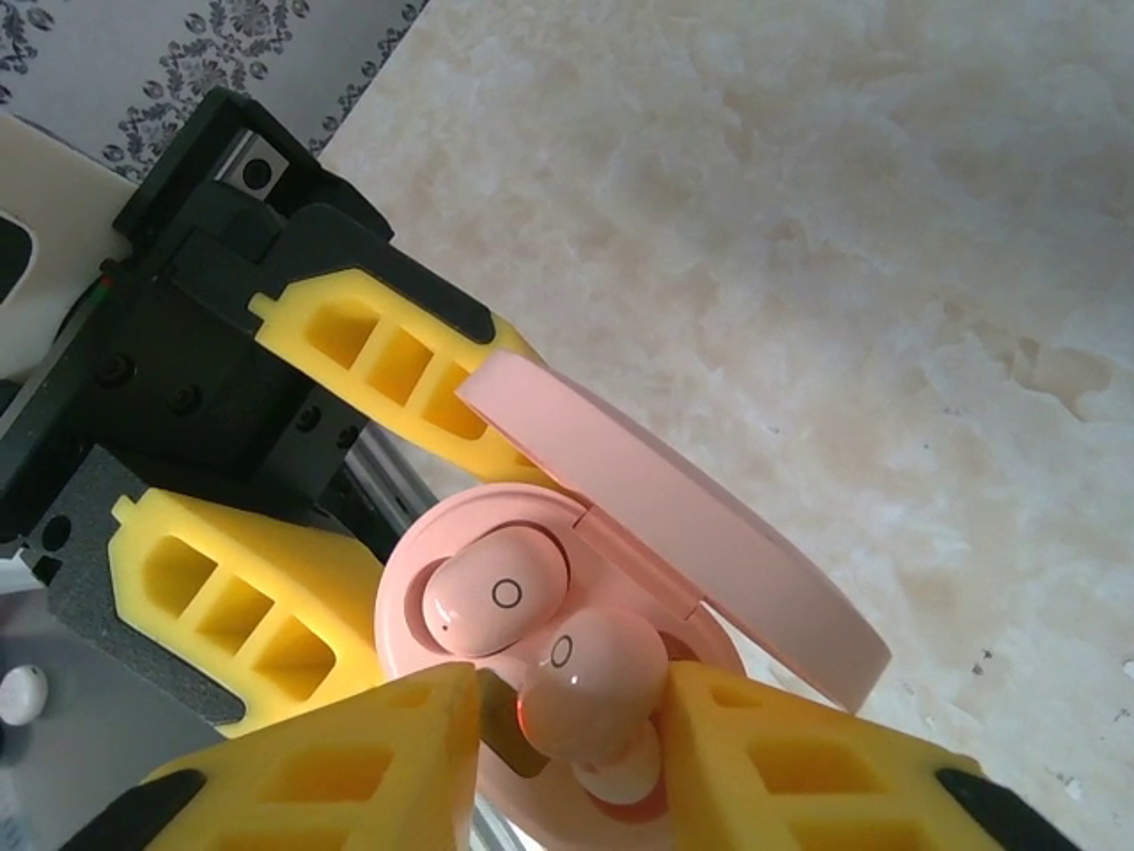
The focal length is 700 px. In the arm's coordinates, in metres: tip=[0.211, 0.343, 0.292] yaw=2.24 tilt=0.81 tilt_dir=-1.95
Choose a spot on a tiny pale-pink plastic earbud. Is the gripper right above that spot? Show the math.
Tiny pale-pink plastic earbud: at (596, 683)
Where the gripper would land: (572, 696)
Offset right in the image ~ 0.007 m
Offset up in the image ~ 0.002 m
Image right, in the arm's axes = (cos(yaw), sin(yaw)) = (cos(2.24), sin(2.24)) = (-0.620, 0.784)
Image up, in the arm's axes = (-sin(yaw), cos(yaw)) = (-0.784, -0.620)
Move = offset right * image right + offset up * image up = 0.007 * (-0.620, 0.784) + 0.002 * (-0.784, -0.620) = (-0.006, 0.004) m
Goal = tip + move = (0.211, 0.343) + (-0.006, 0.004) = (0.205, 0.347) m
Length of the move = sqrt((-0.006)**2 + 0.004**2) = 0.007 m
Lined up (within 0.02 m)? 0.007 < 0.02, so yes
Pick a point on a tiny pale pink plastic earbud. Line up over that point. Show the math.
Tiny pale pink plastic earbud: at (502, 585)
Where the gripper would land: (572, 696)
Offset right in the image ~ -0.008 m
Offset up in the image ~ 0.014 m
Image right, in the arm's axes = (cos(yaw), sin(yaw)) = (cos(2.24), sin(2.24)) = (-0.620, 0.784)
Image up, in the arm's axes = (-sin(yaw), cos(yaw)) = (-0.784, -0.620)
Move = offset right * image right + offset up * image up = -0.008 * (-0.620, 0.784) + 0.014 * (-0.784, -0.620) = (-0.006, -0.015) m
Goal = tip + move = (0.211, 0.343) + (-0.006, -0.015) = (0.205, 0.328) m
Length of the move = sqrt((-0.006)**2 + (-0.015)**2) = 0.016 m
Lined up before moving (within 0.02 m)? 0.016 < 0.02, so yes
